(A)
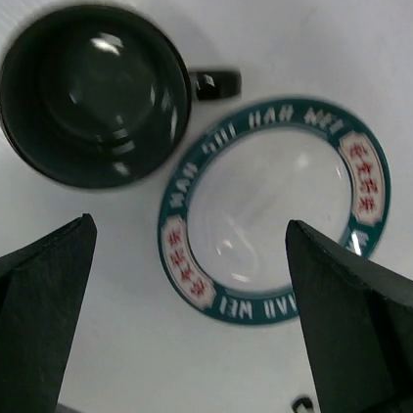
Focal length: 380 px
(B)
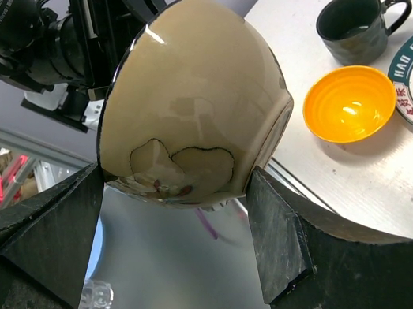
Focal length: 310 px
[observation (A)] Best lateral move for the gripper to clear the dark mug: right.
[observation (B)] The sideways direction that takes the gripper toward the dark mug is right.
